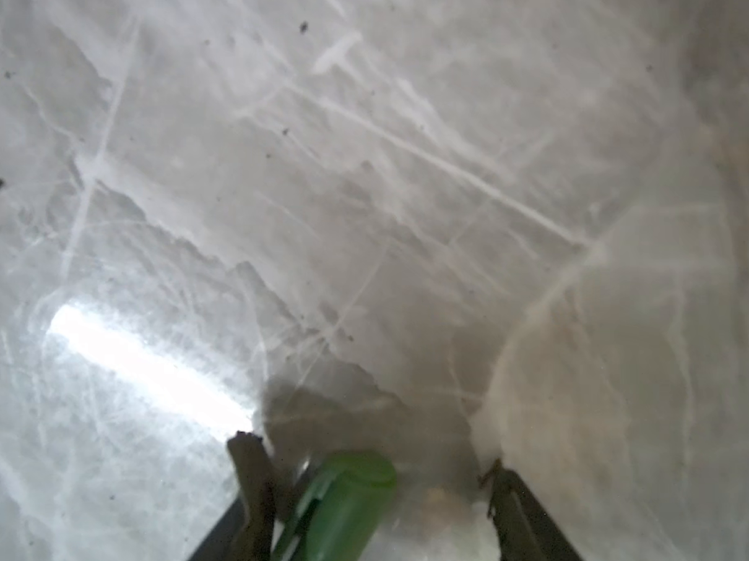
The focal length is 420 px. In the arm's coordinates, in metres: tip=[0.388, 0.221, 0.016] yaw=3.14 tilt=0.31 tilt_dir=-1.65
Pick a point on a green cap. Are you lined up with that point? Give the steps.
Green cap: at (327, 539)
Spot straight below the gripper: (376, 496)
Gap right in the picture ≈ -0.010 m
Gap up in the picture ≈ -0.003 m
Picture right, in the arm's axes = (cos(yaw), sin(yaw)) = (cos(3.14), sin(3.14)) = (-1.000, 0.002)
Picture up, in the arm's axes = (-sin(yaw), cos(yaw)) = (-0.002, -1.000)
Move = gap right · picture right + gap up · picture up = -0.010 · (-1.000, 0.002) + (-0.003) · (-0.002, -1.000) = (0.010, 0.003) m
Goal = tip + move = (0.388, 0.221) + (0.010, 0.003) = (0.398, 0.224) m
Length of the move = √(0.010² + 0.003²) = 0.010 m
Lined up (within 0.02 m)? 0.010 < 0.02, so yes
